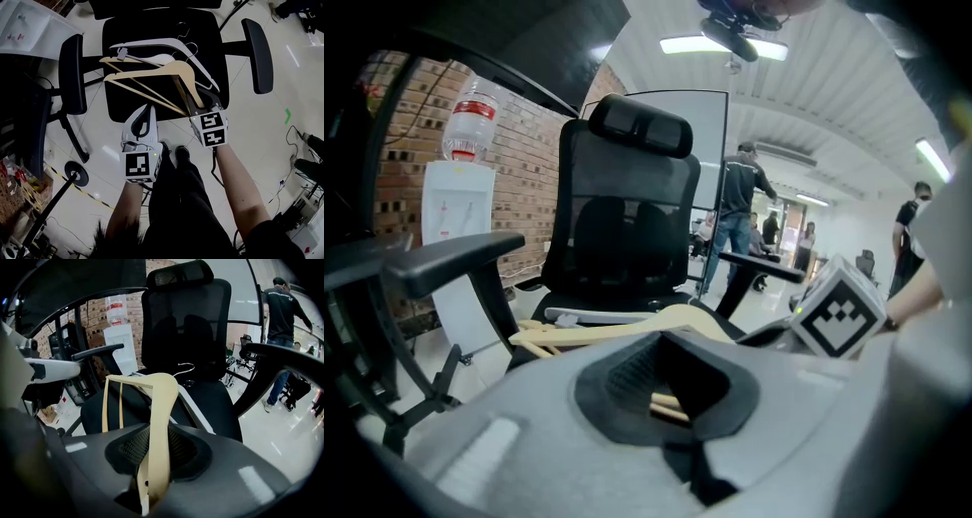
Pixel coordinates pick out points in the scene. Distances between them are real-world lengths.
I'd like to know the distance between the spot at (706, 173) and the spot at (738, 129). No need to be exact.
about 101 inches

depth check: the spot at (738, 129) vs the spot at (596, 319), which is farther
the spot at (738, 129)

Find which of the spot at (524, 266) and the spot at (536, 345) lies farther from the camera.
the spot at (524, 266)

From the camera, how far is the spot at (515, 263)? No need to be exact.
about 35 inches

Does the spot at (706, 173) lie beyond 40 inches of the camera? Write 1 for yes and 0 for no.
0

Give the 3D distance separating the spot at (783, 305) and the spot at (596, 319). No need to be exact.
about 88 inches

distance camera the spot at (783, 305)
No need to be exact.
about 60 inches

